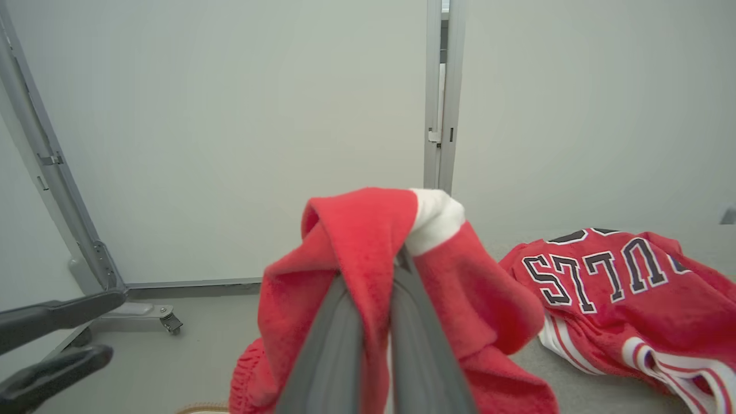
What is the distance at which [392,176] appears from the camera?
0.755m

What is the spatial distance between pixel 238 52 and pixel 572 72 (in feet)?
2.588

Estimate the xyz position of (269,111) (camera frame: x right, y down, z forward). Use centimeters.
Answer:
(-23.6, -23.1, 68.5)

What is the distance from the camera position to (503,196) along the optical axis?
0.777 meters

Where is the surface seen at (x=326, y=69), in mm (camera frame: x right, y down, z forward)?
(-93, -319, 654)

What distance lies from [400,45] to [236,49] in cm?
37.3

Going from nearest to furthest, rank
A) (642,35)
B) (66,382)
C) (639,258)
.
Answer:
(66,382)
(639,258)
(642,35)

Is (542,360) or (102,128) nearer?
(542,360)

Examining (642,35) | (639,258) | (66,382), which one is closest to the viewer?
(66,382)

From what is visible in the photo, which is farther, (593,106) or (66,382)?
(593,106)

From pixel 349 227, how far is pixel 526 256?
29.8 centimetres

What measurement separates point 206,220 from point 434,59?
28.78 inches

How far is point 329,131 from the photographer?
27.83 inches

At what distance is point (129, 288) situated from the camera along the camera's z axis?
864mm

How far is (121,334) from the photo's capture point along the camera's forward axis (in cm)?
77.9

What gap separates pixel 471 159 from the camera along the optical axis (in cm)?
73.7

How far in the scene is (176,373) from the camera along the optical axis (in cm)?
66.2

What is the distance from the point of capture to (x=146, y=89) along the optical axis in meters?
0.655

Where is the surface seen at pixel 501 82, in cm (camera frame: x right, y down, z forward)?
(32.4, -29.8, 66.9)

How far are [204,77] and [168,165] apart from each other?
0.823ft

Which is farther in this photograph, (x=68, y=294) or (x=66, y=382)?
(x=68, y=294)

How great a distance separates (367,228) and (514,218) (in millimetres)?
829

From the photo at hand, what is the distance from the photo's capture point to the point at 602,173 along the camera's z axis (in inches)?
29.82
